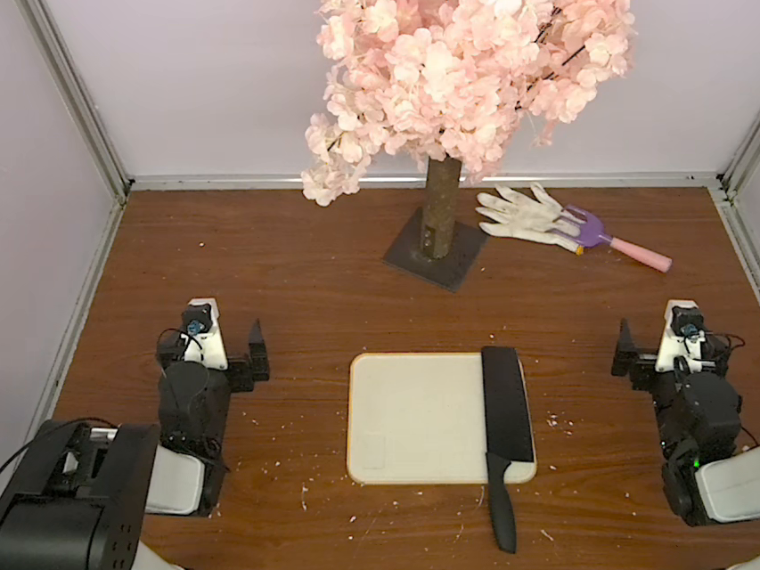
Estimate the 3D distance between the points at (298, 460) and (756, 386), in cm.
68.8
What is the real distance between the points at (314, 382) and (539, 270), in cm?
42.8
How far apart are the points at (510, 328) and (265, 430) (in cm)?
40.9
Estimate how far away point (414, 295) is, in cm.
108.2
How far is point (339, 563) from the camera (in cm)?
81.5
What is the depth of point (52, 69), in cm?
103.8
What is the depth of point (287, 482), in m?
0.884
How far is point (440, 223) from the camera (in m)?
1.049
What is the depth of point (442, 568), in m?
0.808
